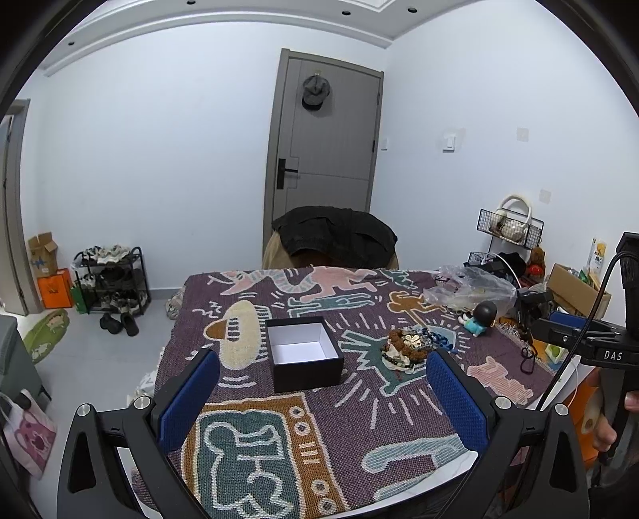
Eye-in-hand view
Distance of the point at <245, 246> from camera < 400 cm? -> Yes.
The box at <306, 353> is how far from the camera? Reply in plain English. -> Relative to the camera, the box at <306, 353> sits at a depth of 42.0 cm.
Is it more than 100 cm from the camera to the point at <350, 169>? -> Yes.
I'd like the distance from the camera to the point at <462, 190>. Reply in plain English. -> The distance between the lens and the point at <462, 190> is 108.1 cm.
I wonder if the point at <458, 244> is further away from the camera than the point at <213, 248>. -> No.
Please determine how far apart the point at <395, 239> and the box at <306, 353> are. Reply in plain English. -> A string stretched from the point at <395, 239> to the box at <306, 353> would measure 75.6 cm.
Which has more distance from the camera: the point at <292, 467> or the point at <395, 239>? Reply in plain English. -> Of the point at <395, 239> and the point at <292, 467>, the one with the larger depth is the point at <395, 239>.
